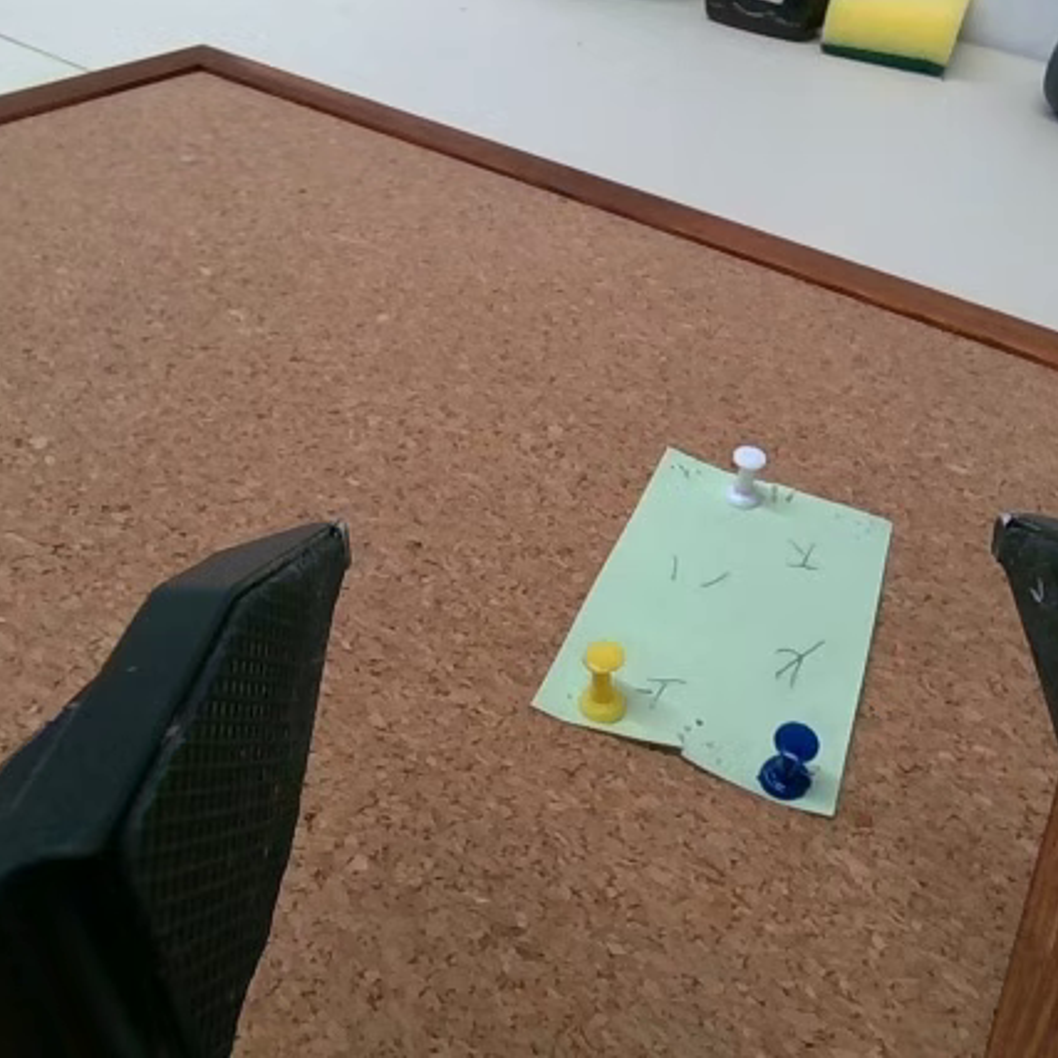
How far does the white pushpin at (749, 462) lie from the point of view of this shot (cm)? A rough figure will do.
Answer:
20 cm
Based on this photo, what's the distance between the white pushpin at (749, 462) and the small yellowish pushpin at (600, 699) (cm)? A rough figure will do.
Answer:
6 cm
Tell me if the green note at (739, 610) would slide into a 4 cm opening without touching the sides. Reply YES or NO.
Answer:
NO
